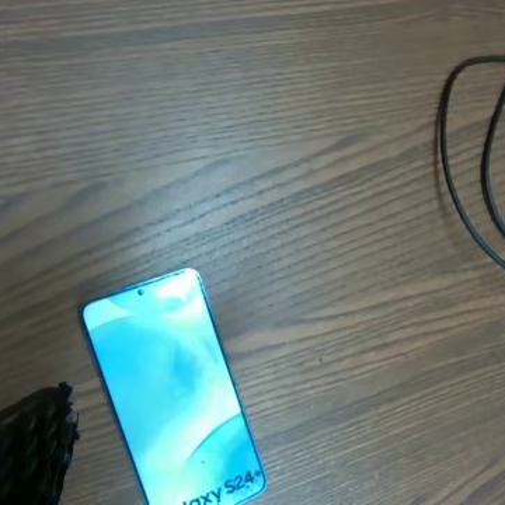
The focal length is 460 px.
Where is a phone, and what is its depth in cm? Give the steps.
Location: (157, 349)
Endpoints: (117, 417), (231, 379)
Size in pixels = √((231 - 117)² + (417 - 379)²) = 120 px
Actual size ≈ 7.3 cm
Distance = focal length · actual size / size in pixels = 460 · 7.3 / 120 = 28.0 cm
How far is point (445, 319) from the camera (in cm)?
36.3
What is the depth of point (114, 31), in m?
0.289
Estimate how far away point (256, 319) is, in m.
0.313
